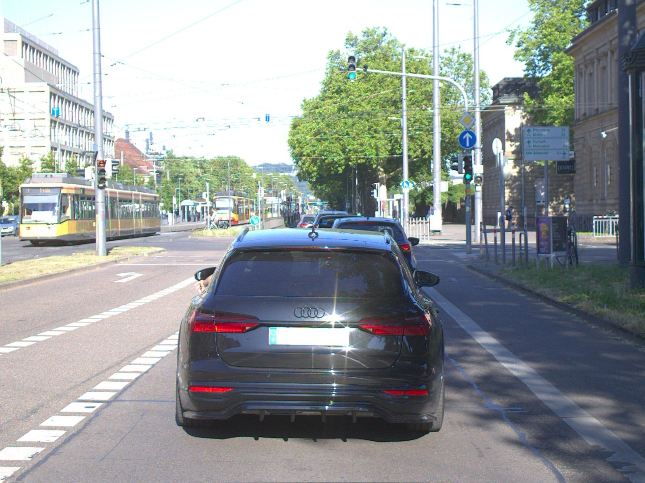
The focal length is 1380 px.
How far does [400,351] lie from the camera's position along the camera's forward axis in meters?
8.80

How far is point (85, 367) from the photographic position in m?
13.6

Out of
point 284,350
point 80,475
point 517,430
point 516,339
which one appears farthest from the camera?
point 516,339

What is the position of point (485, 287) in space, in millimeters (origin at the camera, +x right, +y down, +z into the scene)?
(3301, 927, 28040)

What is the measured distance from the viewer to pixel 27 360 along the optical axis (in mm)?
14211

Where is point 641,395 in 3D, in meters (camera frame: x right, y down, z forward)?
(2.80, 1.34, 12.11)

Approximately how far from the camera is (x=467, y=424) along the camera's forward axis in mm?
10359

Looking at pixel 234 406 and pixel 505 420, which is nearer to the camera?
pixel 234 406

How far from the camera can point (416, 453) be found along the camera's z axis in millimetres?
9102

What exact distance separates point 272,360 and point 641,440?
9.05 ft

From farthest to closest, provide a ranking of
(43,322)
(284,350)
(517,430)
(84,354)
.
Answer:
(43,322)
(84,354)
(517,430)
(284,350)

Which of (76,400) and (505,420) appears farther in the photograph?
(76,400)

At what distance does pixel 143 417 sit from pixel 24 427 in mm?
930

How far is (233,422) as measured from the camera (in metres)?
8.67

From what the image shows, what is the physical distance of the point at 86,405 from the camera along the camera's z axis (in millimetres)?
11050

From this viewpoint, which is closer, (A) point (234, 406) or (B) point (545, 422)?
(A) point (234, 406)

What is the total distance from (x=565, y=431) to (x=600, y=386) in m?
2.70

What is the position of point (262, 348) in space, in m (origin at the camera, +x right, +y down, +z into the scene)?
(-0.38, 0.67, 8.74)

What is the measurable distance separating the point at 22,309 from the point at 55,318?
6.15 feet

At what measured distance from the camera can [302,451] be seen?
29.7 ft

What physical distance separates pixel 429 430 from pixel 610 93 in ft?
207

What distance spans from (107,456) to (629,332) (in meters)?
10.5

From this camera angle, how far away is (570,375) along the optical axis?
44.5 feet
